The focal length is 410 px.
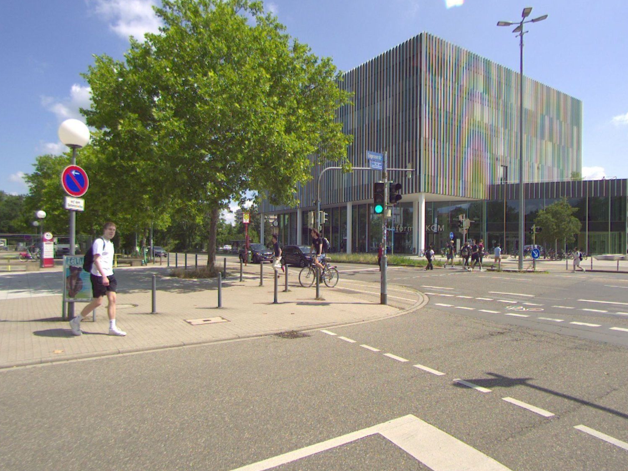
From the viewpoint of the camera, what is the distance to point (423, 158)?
5411cm

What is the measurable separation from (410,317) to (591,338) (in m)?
3.14

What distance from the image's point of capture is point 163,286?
13.3 meters

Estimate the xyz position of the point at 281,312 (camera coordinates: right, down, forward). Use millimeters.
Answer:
(-734, 1638, 9106)

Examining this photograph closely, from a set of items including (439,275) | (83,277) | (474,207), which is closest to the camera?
(83,277)

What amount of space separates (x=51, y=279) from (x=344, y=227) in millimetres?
52639

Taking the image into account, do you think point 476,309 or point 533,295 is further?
point 533,295

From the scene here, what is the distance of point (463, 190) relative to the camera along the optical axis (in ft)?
194

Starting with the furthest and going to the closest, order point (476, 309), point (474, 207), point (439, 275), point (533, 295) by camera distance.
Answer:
point (474, 207) → point (439, 275) → point (533, 295) → point (476, 309)

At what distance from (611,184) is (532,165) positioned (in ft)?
47.8

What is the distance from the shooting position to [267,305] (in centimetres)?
984

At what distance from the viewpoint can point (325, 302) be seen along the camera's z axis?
10555 mm

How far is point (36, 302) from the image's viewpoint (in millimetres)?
9772

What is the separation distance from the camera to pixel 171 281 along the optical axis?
48.1ft

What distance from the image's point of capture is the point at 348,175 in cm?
6477

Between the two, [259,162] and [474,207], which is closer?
[259,162]

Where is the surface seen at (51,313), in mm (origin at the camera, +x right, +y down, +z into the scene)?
(-5321, 1530, 8116)

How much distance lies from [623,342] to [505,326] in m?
1.84

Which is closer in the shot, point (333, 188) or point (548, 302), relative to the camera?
point (548, 302)

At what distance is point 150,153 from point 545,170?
74.9 m

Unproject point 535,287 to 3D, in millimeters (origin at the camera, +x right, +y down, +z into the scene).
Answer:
(7768, 1760, 14739)

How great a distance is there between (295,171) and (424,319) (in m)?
7.56

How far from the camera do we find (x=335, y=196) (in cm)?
6782
